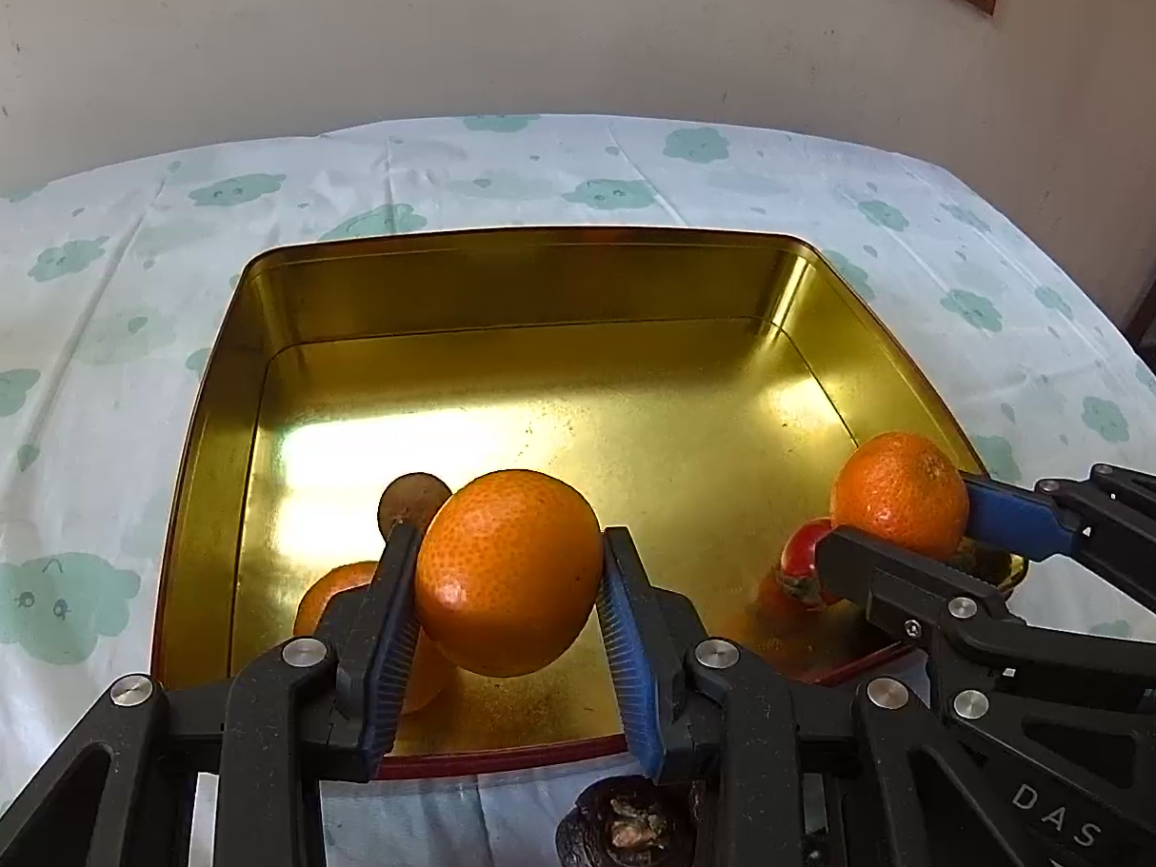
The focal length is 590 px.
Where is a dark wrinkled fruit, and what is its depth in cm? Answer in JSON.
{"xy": [627, 850], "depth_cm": 10.0}
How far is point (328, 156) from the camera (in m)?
0.38
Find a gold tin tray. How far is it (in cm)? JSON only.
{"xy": [544, 279], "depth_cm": 23.5}
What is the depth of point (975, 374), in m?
0.25
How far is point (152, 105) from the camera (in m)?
0.46
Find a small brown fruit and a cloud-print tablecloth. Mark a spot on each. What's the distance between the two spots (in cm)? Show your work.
Small brown fruit: at (412, 495), depth ≈ 16.3 cm
Cloud-print tablecloth: at (29, 412), depth ≈ 20.1 cm
Offset in the image plane ≈ 19.2 cm
Depth offset = 20.1 - 16.3 = 3.8 cm
Distance = √(offset in the image plane² + depth offset²) = √(19.2² + 3.8²) = 19.6 cm
